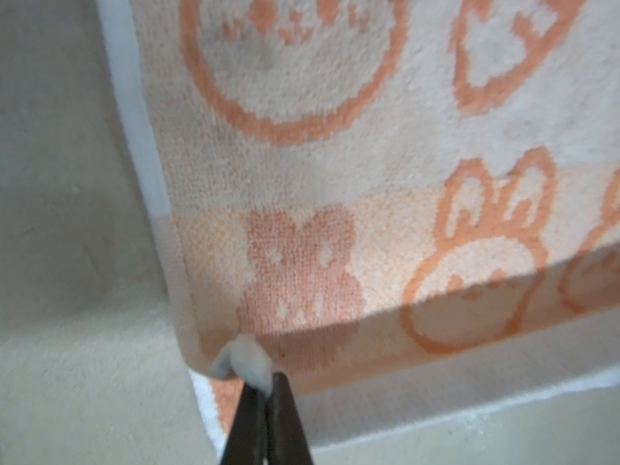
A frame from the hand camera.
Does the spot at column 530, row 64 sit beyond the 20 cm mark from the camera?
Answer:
no
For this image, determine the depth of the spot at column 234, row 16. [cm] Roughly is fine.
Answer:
~7 cm
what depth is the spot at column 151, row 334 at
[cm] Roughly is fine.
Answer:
~11 cm
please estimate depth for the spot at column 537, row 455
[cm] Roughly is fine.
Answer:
~19 cm
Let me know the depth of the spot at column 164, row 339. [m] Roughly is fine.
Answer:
~0.11 m
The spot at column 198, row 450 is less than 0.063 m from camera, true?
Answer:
no
